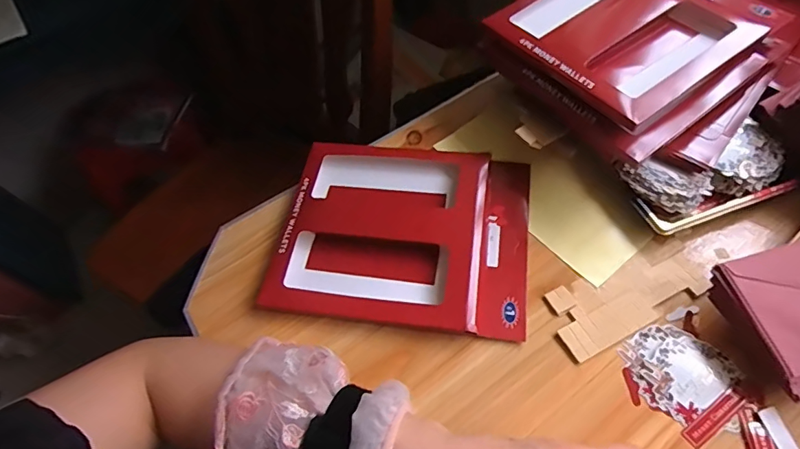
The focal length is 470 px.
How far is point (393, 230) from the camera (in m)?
0.444
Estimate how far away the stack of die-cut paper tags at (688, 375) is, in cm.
37.3
